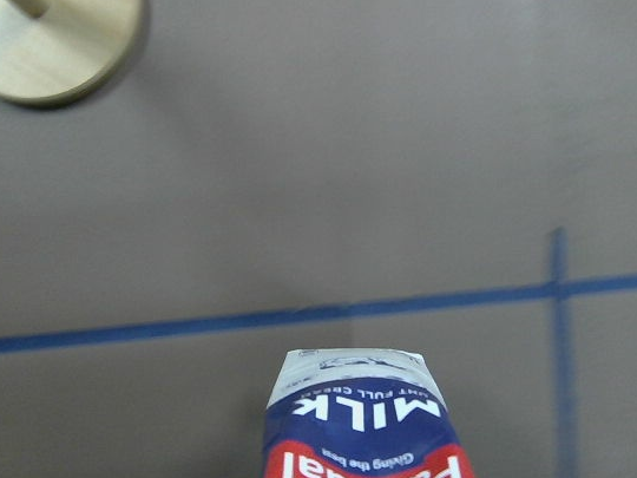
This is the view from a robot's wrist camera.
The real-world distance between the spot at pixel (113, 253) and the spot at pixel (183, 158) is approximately 0.074 m.
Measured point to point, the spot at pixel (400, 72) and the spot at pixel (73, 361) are 0.275 m apart.
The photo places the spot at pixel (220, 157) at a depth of 0.350 m.
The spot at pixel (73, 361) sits 0.343 m from the camera.
